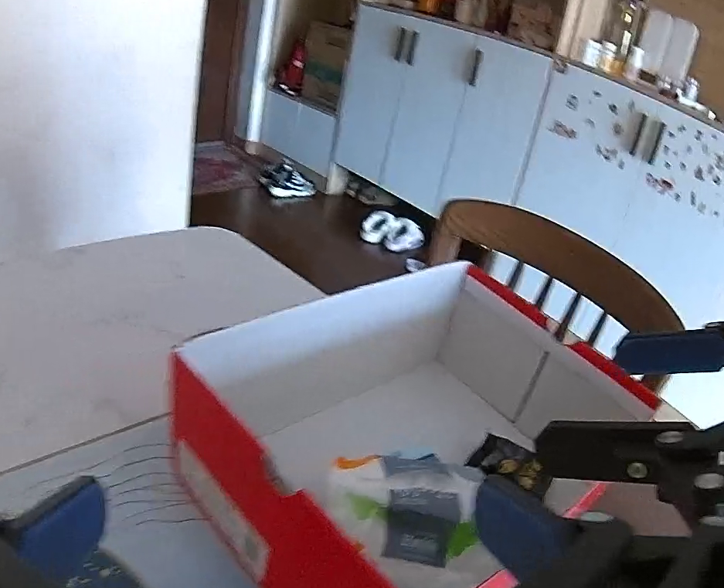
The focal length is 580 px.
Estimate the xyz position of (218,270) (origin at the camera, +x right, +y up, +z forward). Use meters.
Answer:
(-0.155, 0.026, 0.615)

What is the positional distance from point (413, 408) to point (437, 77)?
2.012m

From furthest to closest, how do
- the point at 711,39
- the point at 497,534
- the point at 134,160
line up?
the point at 711,39, the point at 134,160, the point at 497,534

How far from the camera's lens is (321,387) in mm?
442

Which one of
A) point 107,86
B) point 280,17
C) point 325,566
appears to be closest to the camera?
point 325,566

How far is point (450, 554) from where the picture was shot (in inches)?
12.18

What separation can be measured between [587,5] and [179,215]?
1570 mm

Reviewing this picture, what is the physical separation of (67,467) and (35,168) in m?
0.991

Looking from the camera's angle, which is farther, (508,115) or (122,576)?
(508,115)

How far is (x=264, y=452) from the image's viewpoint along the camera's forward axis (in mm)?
272

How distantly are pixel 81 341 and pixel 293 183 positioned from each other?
238.7 cm

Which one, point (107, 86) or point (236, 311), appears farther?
point (107, 86)

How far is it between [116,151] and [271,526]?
1.170 meters

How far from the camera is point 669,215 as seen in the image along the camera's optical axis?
65.80 inches

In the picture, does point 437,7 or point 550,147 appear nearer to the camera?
point 550,147

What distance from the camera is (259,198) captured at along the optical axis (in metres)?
2.747

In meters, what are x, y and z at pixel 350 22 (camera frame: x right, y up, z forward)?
(-0.026, 1.350, 2.655)

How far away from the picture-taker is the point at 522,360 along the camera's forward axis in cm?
47.2

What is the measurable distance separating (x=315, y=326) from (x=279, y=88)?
2.822 metres

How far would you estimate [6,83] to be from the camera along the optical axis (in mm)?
964

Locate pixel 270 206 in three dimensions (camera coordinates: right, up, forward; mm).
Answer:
(-427, 414, 2683)

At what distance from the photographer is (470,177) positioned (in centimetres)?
223.3

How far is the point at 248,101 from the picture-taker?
3089mm
